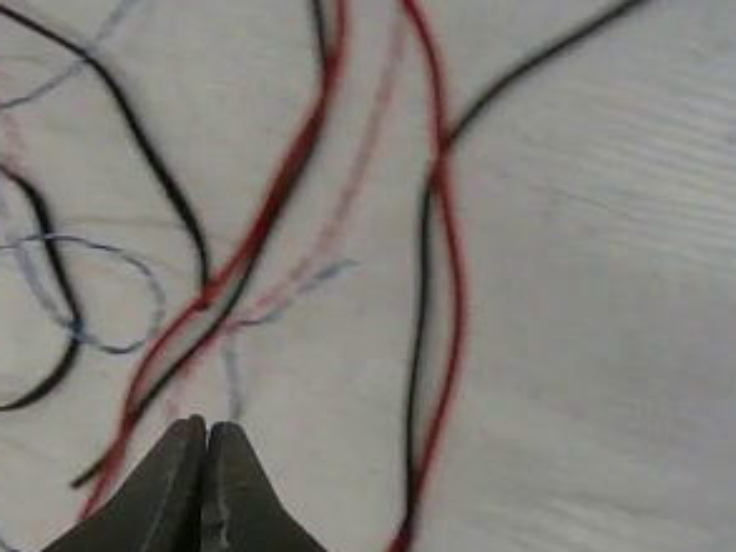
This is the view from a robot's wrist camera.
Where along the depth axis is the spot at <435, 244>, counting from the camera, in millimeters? The spot at <435, 244> sits 279 millimeters from the camera.
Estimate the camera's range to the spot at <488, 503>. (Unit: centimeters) Relative to the camera, the spot at <488, 503> sits at a depth of 27.2 centimeters.
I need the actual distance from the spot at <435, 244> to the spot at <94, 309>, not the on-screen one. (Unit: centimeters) Measured point to point, the spot at <435, 244> and the spot at <94, 309> are 11.8 centimeters apart.
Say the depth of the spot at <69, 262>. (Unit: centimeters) The spot at <69, 262> is at a depth of 32.4 centimeters.
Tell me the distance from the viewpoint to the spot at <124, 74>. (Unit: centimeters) The z-distance from the camera to the spot at <124, 74> is 31.7 centimeters.
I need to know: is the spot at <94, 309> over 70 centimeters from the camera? no
